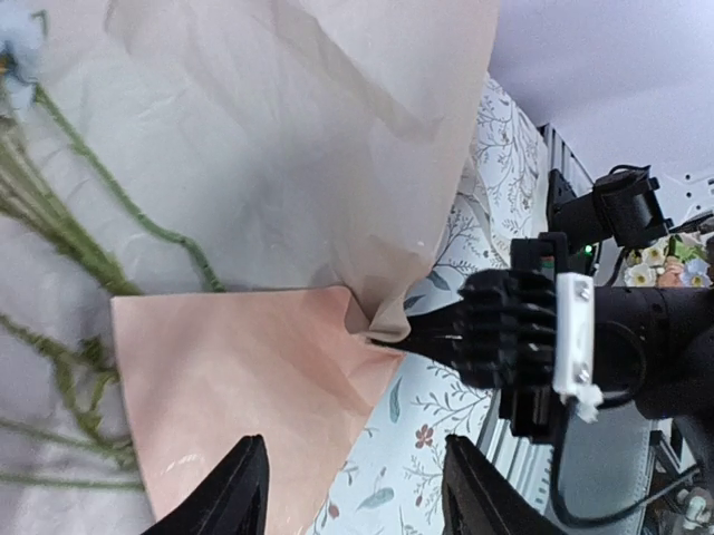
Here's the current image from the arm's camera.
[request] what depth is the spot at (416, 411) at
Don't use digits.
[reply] two hundred fifty-six millimetres
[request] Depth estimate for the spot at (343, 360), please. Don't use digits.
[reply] two hundred thirty-seven millimetres
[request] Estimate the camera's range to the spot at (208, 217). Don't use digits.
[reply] two hundred fourteen millimetres
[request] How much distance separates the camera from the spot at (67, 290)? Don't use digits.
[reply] one hundred fifty-eight millimetres
